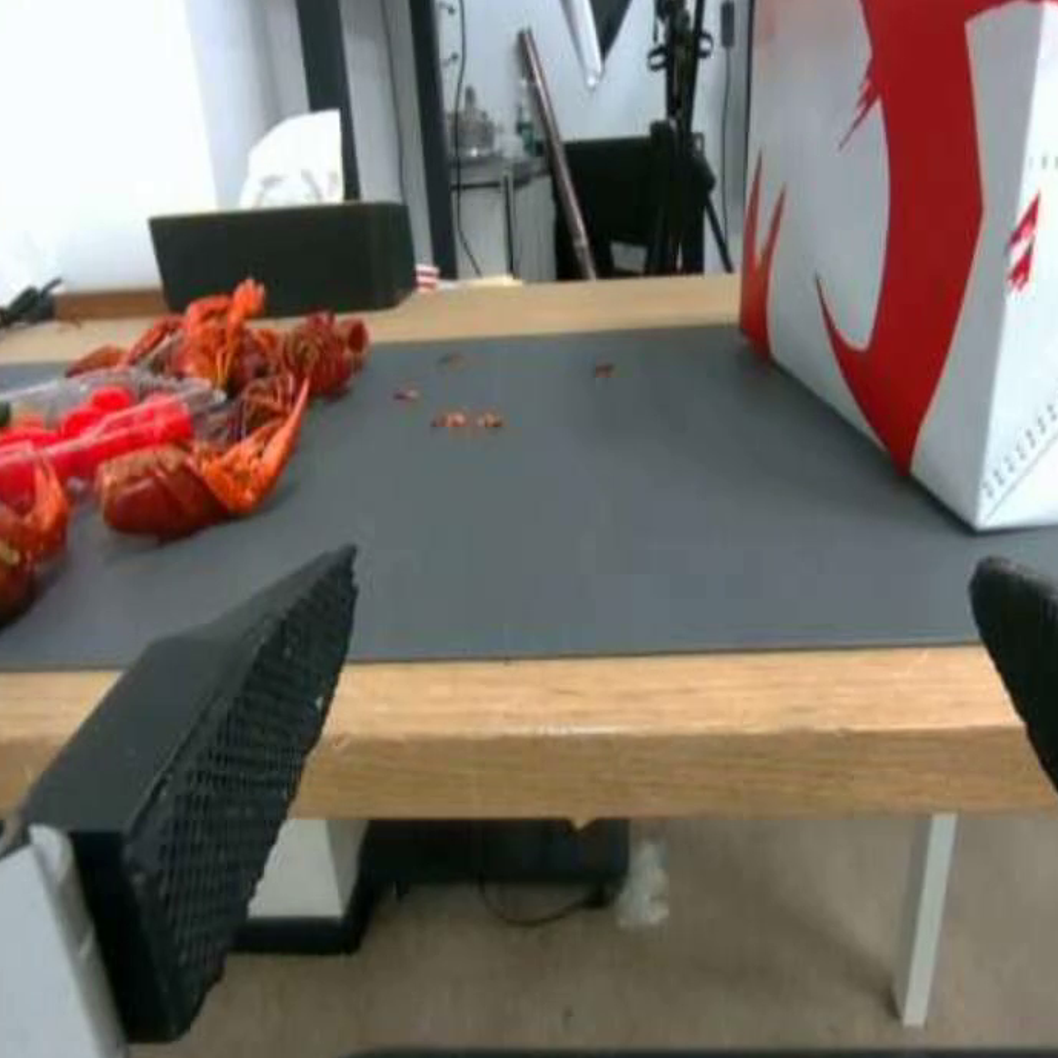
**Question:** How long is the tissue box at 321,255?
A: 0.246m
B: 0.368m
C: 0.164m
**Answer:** A

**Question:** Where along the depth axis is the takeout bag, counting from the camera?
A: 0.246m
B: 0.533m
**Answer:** A

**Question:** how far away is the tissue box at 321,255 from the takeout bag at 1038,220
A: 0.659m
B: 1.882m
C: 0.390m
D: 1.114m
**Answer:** A

